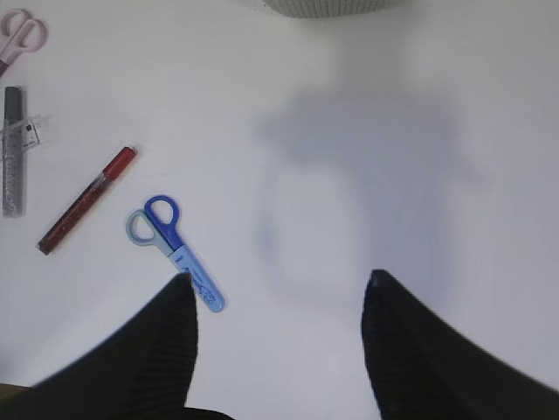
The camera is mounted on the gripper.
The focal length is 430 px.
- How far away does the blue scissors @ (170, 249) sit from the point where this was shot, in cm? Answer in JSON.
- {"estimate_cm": 39.7}
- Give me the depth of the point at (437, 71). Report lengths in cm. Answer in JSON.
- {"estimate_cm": 37.9}
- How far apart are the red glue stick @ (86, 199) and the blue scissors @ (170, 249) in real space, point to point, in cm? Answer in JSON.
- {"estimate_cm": 9.5}
